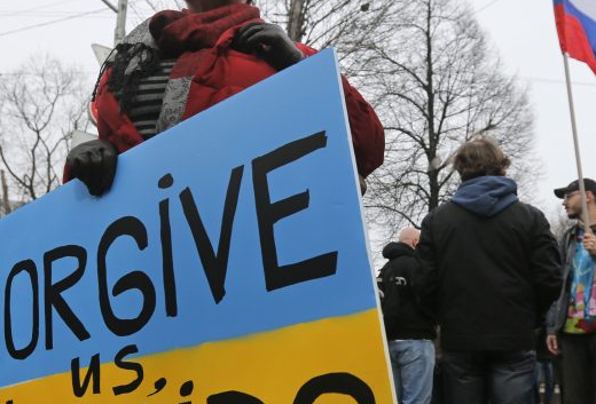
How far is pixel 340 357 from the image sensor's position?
3.25 feet

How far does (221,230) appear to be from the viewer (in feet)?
3.98

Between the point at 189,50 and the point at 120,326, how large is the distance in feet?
2.11

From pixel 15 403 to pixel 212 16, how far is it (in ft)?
3.14

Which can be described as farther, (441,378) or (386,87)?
(386,87)

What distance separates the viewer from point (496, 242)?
3.26m

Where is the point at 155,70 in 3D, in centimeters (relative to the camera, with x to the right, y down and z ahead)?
(-32, -30, 160)

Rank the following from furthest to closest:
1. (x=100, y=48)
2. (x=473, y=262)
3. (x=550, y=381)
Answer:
(x=550, y=381) → (x=100, y=48) → (x=473, y=262)

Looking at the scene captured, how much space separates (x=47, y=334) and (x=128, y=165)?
406mm

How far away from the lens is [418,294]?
11.4ft

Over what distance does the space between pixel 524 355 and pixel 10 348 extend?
2.29m

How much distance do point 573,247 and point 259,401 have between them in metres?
4.16

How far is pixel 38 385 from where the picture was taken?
145cm

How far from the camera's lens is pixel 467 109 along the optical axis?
19.8 metres

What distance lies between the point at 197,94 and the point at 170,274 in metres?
0.40

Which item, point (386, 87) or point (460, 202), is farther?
point (386, 87)

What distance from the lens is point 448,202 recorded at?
3598mm

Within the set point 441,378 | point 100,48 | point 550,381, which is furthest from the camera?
point 550,381

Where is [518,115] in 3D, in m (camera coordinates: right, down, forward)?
(6.28, -2.46, 19.89)

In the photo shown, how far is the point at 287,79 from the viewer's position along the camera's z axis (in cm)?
118

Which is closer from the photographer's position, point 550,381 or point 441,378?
point 441,378

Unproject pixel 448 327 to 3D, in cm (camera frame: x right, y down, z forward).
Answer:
(71, 60, 325)

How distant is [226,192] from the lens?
1.22 metres
